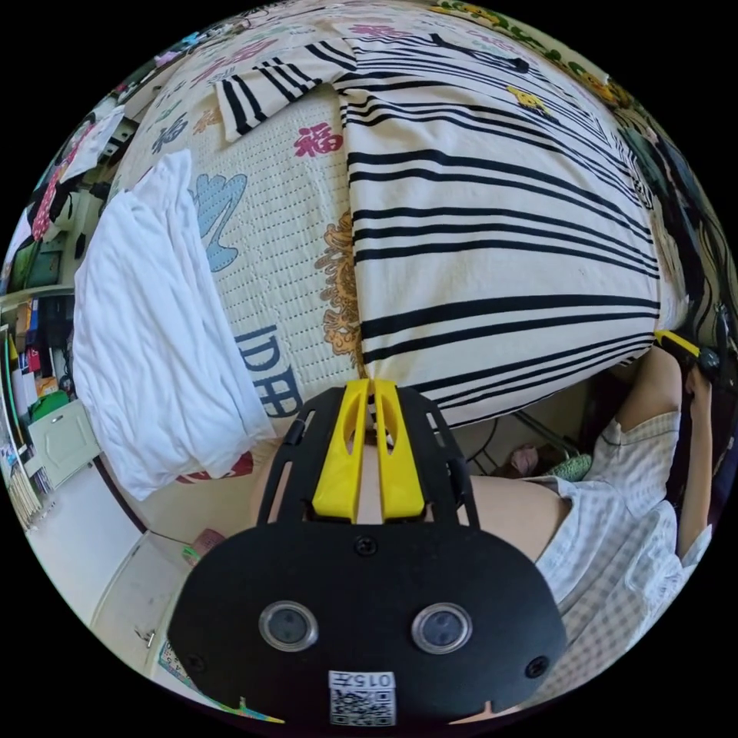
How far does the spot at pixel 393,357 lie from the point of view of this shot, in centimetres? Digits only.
19.4

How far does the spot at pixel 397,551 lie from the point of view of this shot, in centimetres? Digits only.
4.4

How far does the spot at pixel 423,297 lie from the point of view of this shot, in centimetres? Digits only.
18.1

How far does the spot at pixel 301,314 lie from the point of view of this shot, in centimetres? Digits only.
18.5

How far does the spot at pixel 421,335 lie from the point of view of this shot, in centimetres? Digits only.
19.0

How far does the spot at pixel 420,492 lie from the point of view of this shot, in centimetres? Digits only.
6.5

